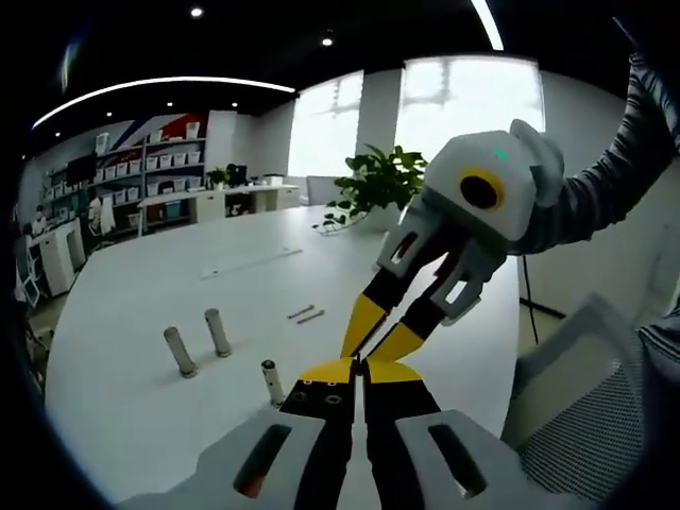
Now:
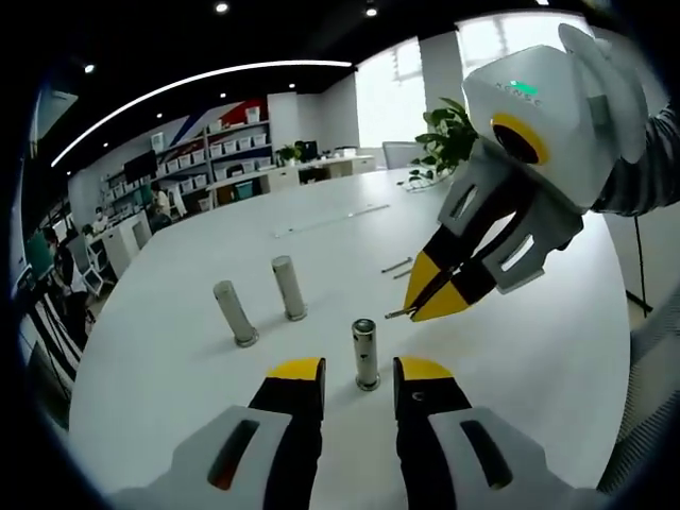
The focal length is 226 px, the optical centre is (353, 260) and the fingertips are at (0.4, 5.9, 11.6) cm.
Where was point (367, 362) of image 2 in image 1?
[274, 388]
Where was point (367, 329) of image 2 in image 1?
[270, 367]
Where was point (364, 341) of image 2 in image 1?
[270, 374]
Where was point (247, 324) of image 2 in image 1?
[188, 360]
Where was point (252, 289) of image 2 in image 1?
[188, 328]
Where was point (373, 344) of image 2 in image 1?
[276, 376]
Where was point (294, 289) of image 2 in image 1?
[221, 332]
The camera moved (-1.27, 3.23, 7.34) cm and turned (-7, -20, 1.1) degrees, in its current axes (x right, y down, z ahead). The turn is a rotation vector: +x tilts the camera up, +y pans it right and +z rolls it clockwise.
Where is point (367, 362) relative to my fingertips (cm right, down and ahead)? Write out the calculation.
Match in image 1: (274, 388)
Lens distortion: too large to triangulate
Estimated depth ≈ 13.2 cm
Right of the camera ≈ 0.9 cm
Down from the camera ≈ 6.5 cm
Offset = (right, down, depth) - fingertips = (0.9, 6.5, 13.2) - (0.4, 5.9, 11.6) = (0.5, 0.6, 1.6) cm
Is that point where the fingertips would close? no
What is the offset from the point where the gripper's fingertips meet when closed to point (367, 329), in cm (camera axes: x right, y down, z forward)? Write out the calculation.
Match in image 1: (270, 367)
Lens distortion: too large to triangulate
Estimated depth ≈ 12.1 cm
Right of the camera ≈ 0.7 cm
Down from the camera ≈ 3.9 cm
Offset = (right, down, depth) - fingertips = (0.7, 3.9, 12.1) - (0.4, 5.9, 11.6) = (0.3, -2.0, 0.5) cm
Is that point where the fingertips would close? no
